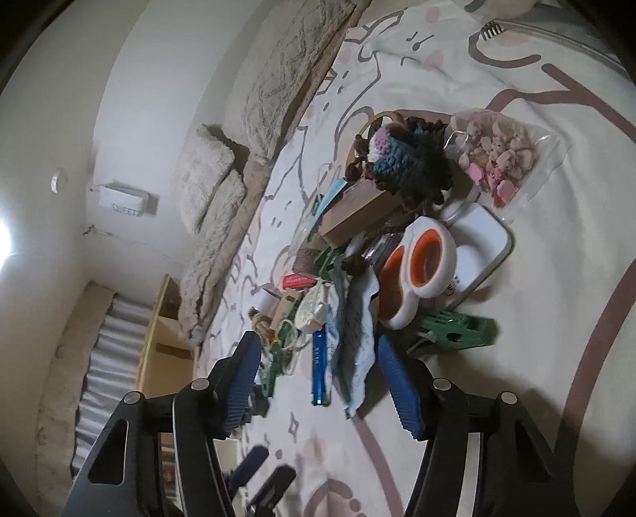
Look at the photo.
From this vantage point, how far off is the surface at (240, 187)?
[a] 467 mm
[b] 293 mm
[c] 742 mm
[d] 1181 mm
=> c
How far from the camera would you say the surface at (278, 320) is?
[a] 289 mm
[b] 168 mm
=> a
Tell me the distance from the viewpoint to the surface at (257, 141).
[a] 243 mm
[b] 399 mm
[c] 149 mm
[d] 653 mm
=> d
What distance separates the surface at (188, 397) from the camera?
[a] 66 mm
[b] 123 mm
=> a
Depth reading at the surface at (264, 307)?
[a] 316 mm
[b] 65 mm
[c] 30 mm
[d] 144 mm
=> a
